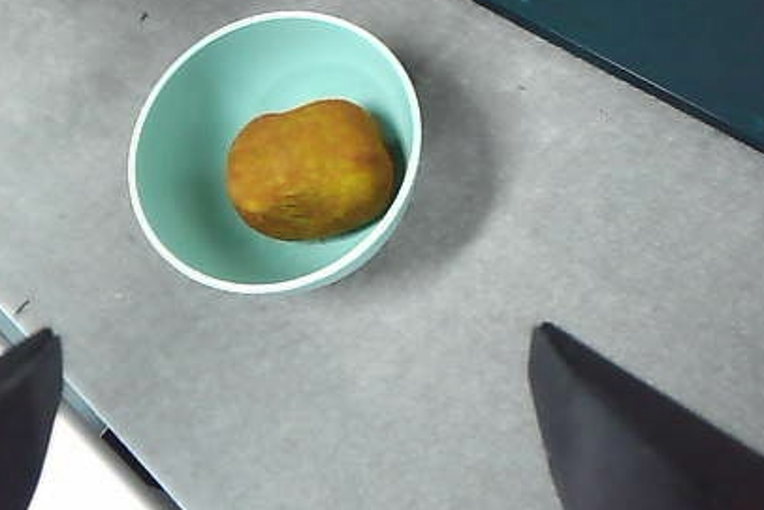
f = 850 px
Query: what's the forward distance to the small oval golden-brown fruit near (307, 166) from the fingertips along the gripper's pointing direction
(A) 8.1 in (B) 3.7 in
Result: (A) 8.1 in
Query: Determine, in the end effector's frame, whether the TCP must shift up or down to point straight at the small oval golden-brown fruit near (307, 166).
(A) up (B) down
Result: (B) down
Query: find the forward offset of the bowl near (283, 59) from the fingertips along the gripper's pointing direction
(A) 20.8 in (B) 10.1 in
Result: (B) 10.1 in
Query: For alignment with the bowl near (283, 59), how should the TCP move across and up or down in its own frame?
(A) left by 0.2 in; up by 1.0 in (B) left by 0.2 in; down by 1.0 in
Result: (B) left by 0.2 in; down by 1.0 in
